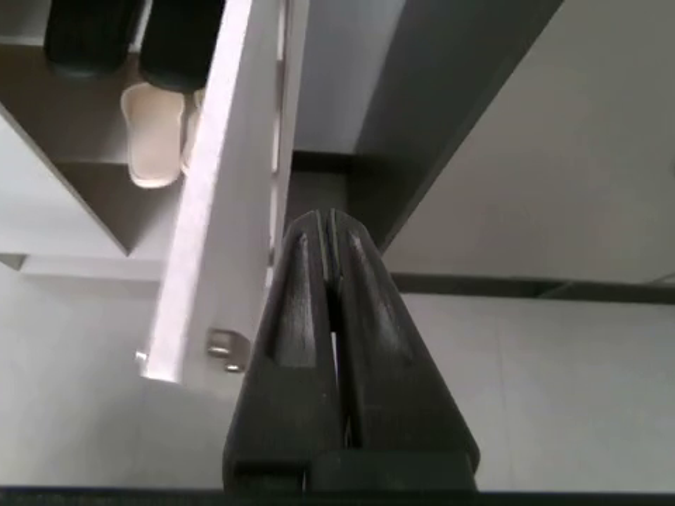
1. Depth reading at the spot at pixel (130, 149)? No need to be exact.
63 cm.
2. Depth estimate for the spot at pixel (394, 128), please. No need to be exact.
72 cm.
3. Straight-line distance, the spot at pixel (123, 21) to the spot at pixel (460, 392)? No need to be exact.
87 cm.
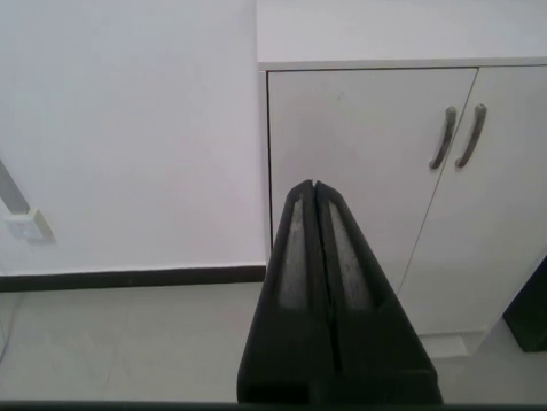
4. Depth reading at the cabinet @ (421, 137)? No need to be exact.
49 cm.
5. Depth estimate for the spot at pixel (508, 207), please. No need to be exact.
58 cm.
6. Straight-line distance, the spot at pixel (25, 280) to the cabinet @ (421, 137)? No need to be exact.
110 cm.
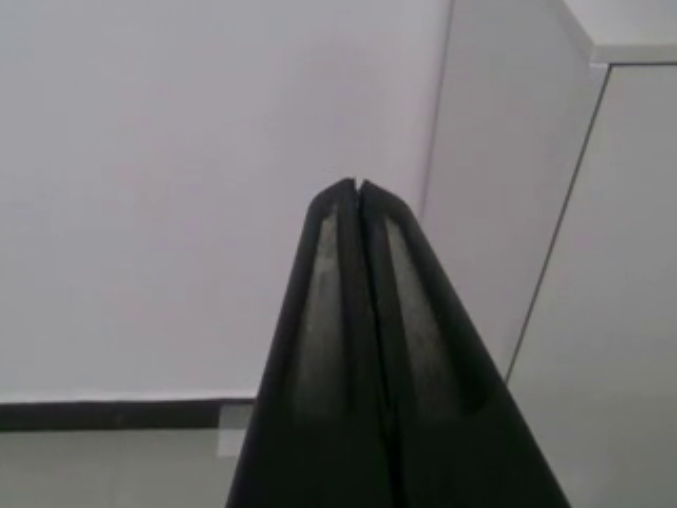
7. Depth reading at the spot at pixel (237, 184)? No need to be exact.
70 cm.
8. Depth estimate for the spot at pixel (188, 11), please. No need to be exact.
57 cm.
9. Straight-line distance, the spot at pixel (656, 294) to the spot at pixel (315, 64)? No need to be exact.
34 cm.
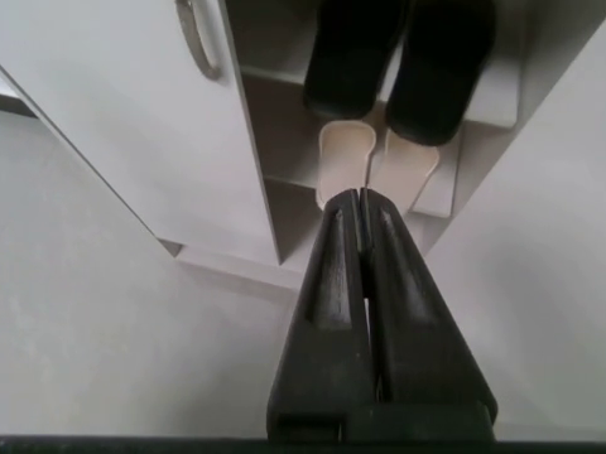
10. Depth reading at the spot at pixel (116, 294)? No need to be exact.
98 cm.
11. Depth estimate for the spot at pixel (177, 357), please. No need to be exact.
91 cm.
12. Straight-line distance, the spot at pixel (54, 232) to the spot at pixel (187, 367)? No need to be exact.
49 cm.
